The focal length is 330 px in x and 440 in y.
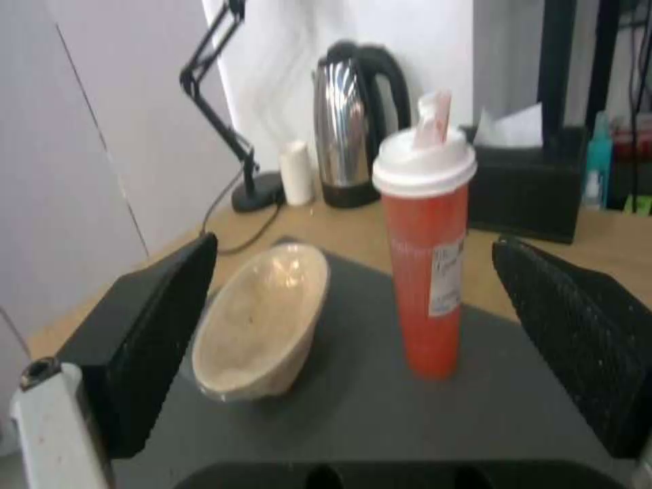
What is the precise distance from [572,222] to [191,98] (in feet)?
2.675

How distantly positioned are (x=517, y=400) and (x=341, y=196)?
45.6 cm

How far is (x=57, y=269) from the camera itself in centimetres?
103.1

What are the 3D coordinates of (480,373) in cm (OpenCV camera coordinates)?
(16.4, 10.5, 35.0)

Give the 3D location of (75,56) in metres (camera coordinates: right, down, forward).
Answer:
(-0.712, -0.394, 0.933)

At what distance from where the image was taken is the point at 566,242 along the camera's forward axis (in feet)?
1.552

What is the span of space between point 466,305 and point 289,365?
0.768ft

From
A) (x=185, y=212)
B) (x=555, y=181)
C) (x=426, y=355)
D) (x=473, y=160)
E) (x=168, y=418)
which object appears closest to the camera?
(x=473, y=160)

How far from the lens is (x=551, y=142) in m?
0.492

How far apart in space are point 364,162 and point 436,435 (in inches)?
17.81

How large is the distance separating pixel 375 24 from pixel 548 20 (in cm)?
30.8

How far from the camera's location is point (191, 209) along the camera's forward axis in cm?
119.4

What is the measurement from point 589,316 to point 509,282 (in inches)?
1.38

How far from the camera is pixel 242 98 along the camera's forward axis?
1100mm

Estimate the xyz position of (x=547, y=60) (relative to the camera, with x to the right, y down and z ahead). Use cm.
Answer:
(39.7, -24.5, 59.0)

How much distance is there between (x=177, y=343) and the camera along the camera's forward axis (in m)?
0.093

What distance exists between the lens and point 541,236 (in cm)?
49.0

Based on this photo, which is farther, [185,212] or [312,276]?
[185,212]

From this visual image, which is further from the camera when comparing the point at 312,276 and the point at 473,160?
the point at 312,276

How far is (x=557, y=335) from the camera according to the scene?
0.090 metres

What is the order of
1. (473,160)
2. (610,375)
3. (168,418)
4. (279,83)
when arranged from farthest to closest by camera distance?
1. (279,83)
2. (168,418)
3. (473,160)
4. (610,375)

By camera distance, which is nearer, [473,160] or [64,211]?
[473,160]

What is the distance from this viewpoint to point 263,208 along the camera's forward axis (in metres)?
0.804
